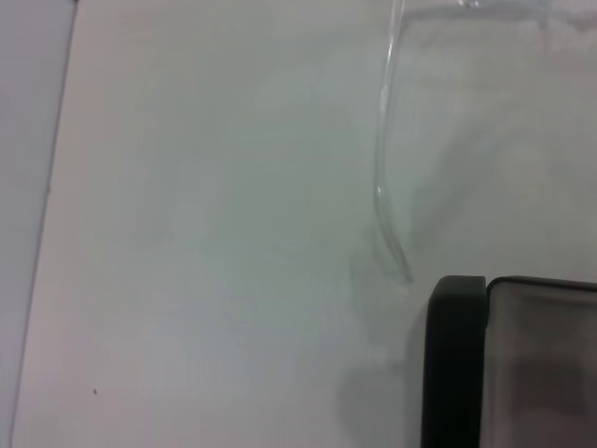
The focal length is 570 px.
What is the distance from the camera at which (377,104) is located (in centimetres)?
29.2

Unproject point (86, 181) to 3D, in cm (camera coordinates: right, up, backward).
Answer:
(-13.1, 2.8, -36.4)

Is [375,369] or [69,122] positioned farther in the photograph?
[69,122]

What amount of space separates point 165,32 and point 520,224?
9.29 inches

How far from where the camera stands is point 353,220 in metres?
0.288

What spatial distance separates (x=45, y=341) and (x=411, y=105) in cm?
26.3

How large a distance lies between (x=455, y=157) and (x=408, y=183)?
25mm

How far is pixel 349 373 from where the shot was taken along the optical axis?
0.921ft

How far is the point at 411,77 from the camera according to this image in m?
0.287

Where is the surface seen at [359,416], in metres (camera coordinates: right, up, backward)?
(0.033, -0.092, -0.276)

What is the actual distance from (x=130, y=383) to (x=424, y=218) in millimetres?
194

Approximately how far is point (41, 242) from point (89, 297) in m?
0.054

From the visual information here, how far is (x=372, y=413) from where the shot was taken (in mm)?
274

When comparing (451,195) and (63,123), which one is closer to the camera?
(451,195)

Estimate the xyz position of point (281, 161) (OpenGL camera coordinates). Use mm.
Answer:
(-6, 35, -308)

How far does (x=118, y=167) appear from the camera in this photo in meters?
0.355

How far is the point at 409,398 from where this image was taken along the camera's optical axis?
0.269m

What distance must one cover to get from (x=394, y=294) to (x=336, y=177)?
6.7 centimetres

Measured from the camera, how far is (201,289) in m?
0.320

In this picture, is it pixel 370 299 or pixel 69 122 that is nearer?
pixel 370 299

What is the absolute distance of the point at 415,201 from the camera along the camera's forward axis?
0.277m
